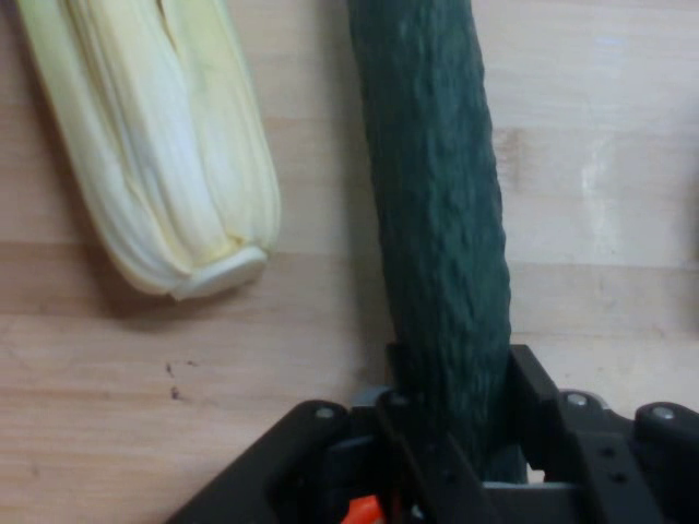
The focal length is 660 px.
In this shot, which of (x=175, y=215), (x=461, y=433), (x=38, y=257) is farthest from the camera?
(x=38, y=257)

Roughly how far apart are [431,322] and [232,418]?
88mm

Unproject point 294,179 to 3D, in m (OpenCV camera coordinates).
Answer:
(-0.019, -0.028, 0.229)

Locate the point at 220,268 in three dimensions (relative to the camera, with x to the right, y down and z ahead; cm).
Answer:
(-3.7, 0.2, 18.7)

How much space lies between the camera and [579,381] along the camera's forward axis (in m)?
0.22

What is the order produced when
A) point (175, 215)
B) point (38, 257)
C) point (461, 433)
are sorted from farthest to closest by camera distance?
point (38, 257) > point (175, 215) > point (461, 433)

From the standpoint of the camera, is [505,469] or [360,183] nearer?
[505,469]

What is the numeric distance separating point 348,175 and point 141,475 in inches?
4.71

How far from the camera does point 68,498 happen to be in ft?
0.69

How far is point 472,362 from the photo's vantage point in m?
0.16

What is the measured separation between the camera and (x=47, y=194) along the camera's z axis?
223 millimetres

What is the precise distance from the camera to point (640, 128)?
239mm

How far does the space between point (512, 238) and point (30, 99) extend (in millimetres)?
172

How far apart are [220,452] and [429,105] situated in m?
0.13

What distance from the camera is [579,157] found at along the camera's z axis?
236 mm

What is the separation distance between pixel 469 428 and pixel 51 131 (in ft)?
0.55

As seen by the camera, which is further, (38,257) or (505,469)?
(38,257)

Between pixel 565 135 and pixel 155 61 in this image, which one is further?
pixel 565 135

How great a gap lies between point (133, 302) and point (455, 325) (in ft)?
0.37

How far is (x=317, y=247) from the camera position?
226 millimetres

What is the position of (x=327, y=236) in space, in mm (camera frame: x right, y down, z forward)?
(-8, -9, 226)

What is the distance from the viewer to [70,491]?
20.9cm

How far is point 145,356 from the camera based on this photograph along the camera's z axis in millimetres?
217
